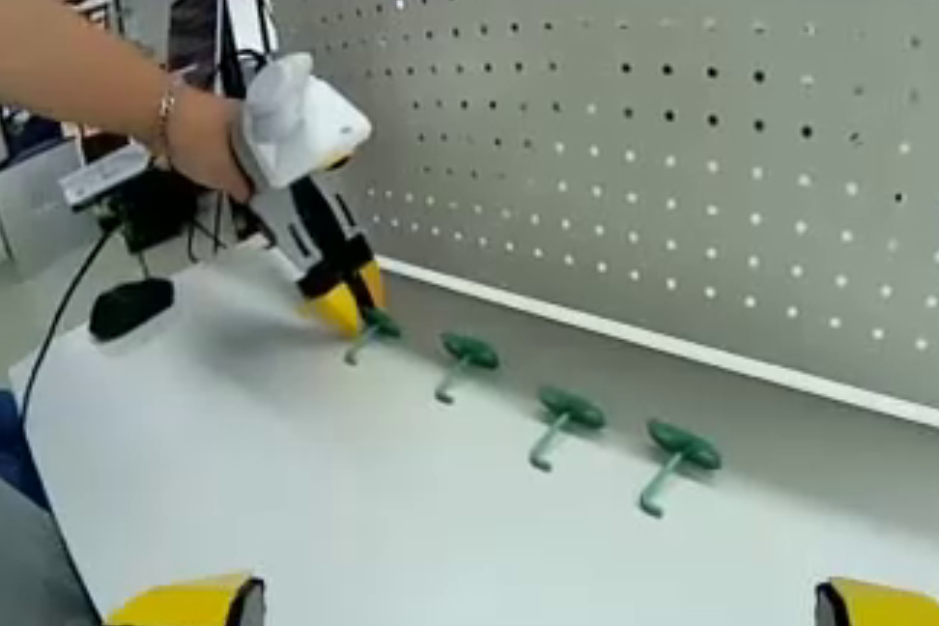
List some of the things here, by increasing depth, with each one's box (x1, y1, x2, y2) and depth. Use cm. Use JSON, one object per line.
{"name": "green plastic hook", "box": [638, 420, 722, 519], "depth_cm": 29.9}
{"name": "green plastic hook", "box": [527, 385, 606, 472], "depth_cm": 34.1}
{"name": "green plastic hook", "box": [435, 333, 498, 403], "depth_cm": 40.0}
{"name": "black computer mouse", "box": [90, 278, 174, 342], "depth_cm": 50.2}

